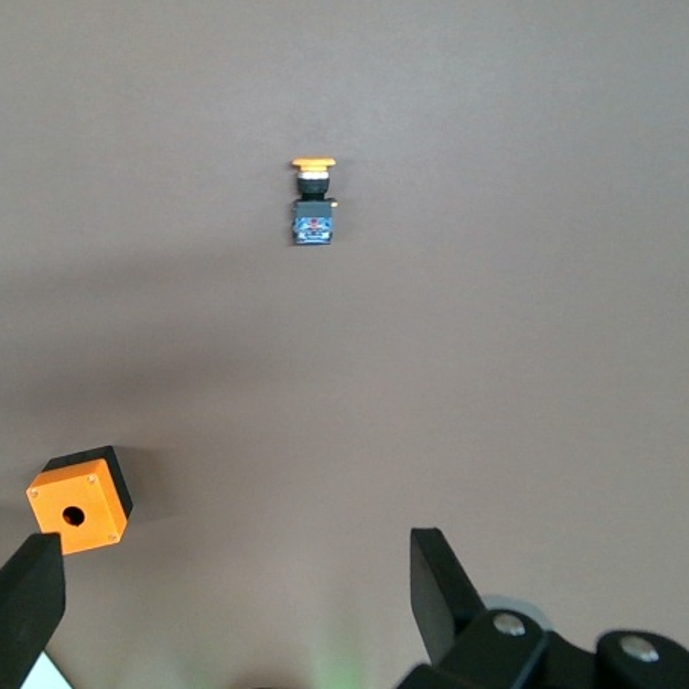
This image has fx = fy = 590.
The orange box is approximately 0.087 m in width.
From where the picture was taken, the orange box is about 0.563 m away.
